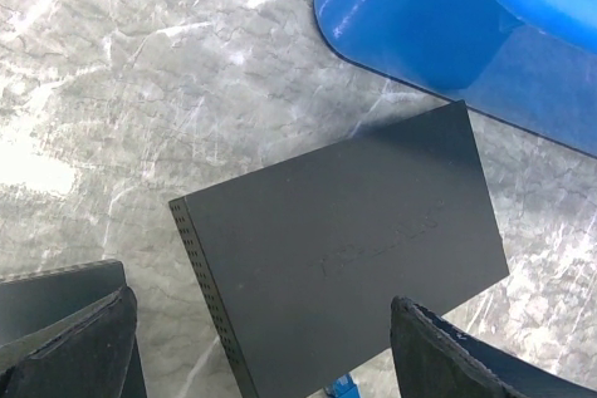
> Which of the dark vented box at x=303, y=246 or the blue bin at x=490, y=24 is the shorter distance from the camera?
The blue bin is the nearer one.
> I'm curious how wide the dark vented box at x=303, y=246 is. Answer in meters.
Roughly 0.097 m.
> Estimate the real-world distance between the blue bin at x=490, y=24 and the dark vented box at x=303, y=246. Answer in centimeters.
It's about 10.8 cm.
